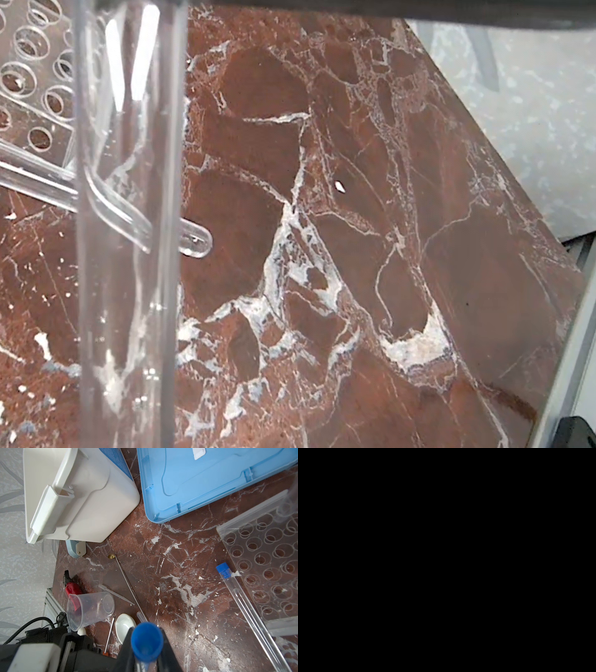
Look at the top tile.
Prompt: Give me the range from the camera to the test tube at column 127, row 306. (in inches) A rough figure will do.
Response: 3

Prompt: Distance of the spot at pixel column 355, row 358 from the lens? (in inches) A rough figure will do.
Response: 12

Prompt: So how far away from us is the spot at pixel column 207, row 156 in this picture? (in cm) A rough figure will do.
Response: 29

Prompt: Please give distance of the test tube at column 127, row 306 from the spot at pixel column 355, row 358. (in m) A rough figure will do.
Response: 0.25

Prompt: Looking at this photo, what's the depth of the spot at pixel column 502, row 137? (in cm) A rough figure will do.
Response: 59

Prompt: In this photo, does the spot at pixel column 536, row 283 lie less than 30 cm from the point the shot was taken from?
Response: No

